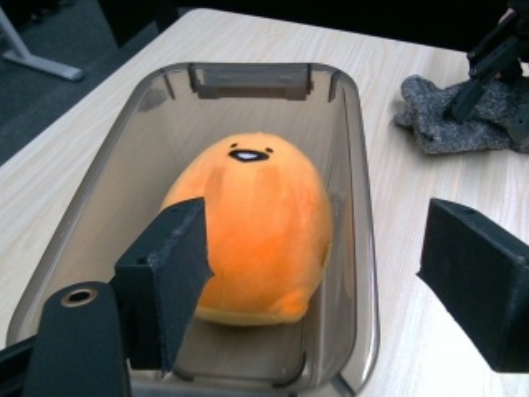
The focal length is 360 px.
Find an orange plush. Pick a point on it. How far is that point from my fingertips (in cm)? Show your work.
Where the fingertips would meet: at (314, 222), depth ≈ 11.4 cm
Orange plush: at (253, 227), depth ≈ 21.9 cm
Ahead = object depth − fingertip depth = 21.9 − 11.4 = 10.5 cm
Right of the fingertips ≈ -2.8 cm
Down from the fingertips ≈ 1.0 cm
Total distance = √(ahead² + right² + down²) = √(10.5² + (-2.8)² + 1.0²) = 10.9 cm
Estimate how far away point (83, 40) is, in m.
1.954
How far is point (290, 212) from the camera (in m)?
0.231
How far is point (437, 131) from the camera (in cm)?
35.2
